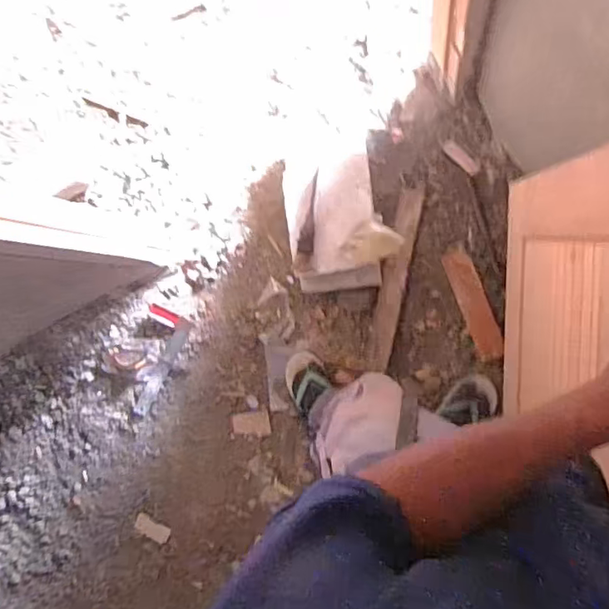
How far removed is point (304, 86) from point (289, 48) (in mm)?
115

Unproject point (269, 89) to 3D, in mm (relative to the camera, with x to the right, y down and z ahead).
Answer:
(-94, -572, 1437)

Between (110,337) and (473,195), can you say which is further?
(110,337)

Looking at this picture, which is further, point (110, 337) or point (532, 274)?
point (110, 337)

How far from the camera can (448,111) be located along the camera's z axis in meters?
1.29

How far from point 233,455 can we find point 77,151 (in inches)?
37.60

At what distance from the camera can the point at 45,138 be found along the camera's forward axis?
1.53 meters

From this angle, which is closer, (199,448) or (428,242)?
(428,242)

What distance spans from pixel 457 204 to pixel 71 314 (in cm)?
105.0

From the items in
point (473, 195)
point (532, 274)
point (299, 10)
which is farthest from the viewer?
point (299, 10)

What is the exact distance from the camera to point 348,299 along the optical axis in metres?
1.40

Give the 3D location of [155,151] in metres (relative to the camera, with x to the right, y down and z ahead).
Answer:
(-0.411, -0.423, 1.487)

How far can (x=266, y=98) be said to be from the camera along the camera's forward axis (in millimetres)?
1444

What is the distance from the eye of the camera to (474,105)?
4.186 feet

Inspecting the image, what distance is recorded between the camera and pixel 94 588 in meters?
1.57

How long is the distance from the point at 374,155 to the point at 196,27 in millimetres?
619

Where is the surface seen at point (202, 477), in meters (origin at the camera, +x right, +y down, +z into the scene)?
(-0.286, 0.486, 1.514)

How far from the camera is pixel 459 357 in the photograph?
1.36m

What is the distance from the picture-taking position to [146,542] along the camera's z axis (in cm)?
152.7

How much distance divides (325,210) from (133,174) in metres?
0.59

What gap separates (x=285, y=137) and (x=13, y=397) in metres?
1.05

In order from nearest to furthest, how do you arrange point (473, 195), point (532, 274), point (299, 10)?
1. point (532, 274)
2. point (473, 195)
3. point (299, 10)

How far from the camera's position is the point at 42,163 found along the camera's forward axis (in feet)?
4.98
